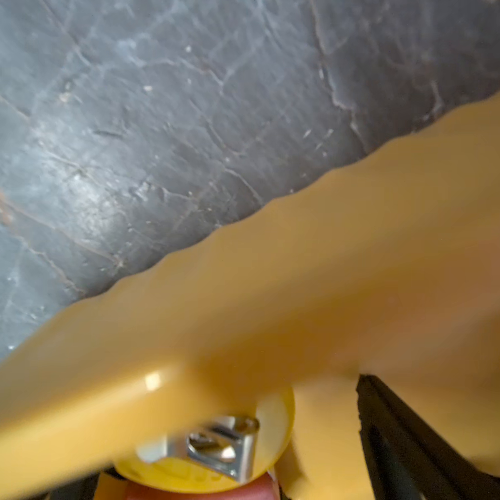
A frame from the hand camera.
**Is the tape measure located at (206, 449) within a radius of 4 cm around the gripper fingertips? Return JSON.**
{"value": true}

